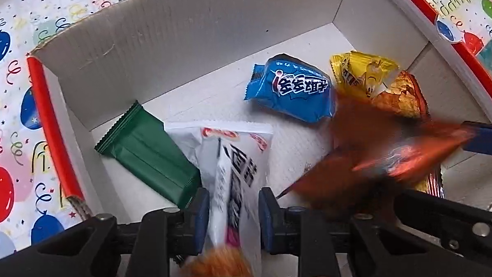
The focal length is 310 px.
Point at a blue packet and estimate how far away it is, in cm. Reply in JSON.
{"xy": [286, 84], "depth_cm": 23.0}
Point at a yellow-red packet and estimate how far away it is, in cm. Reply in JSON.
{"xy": [359, 73], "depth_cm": 24.3}
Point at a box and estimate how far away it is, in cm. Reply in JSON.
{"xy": [180, 47], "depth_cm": 22.8}
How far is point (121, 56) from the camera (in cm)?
20.0
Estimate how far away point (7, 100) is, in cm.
25.1
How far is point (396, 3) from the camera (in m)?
0.226
